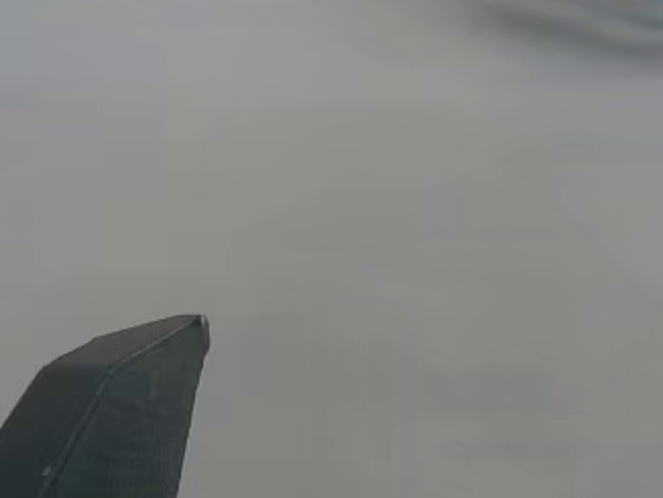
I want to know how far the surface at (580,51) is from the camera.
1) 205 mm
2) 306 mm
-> 1
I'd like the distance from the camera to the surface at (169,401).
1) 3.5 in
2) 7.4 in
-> 1
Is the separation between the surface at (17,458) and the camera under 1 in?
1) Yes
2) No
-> 2
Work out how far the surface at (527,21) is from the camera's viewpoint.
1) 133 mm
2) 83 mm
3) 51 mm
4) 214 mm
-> 4
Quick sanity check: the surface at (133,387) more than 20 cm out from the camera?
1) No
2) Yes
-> 1
